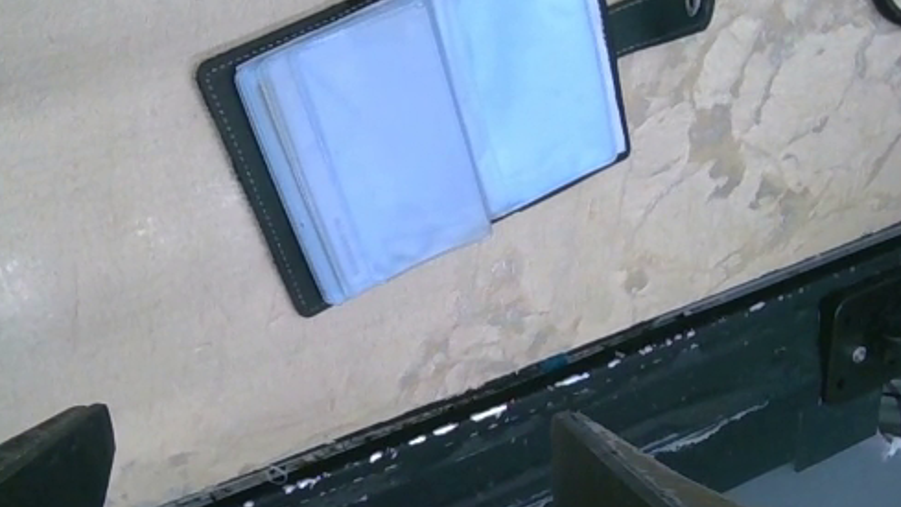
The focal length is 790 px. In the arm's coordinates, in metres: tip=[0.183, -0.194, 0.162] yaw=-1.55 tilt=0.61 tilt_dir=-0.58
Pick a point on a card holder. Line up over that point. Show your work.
Card holder: pixel (419, 107)
Where the gripper would land: (187, 223)
Offset right in the picture ~ 0.084 m
Offset up in the picture ~ 0.038 m
Picture right, in the arm's axes = (cos(yaw), sin(yaw)) = (cos(-1.55), sin(-1.55)) = (0.021, -1.000)
Picture up, in the arm's axes = (-sin(yaw), cos(yaw)) = (1.000, 0.021)
Move = offset right * picture right + offset up * picture up = 0.084 * (0.021, -1.000) + 0.038 * (1.000, 0.021) = (0.040, -0.083) m
Target = tip + move = (0.183, -0.194) + (0.040, -0.083) = (0.223, -0.277) m
Length of the move = sqrt(0.040**2 + (-0.083)**2) = 0.092 m
Lined up before moving (within 0.02 m)? 0.092 >= 0.02, so no
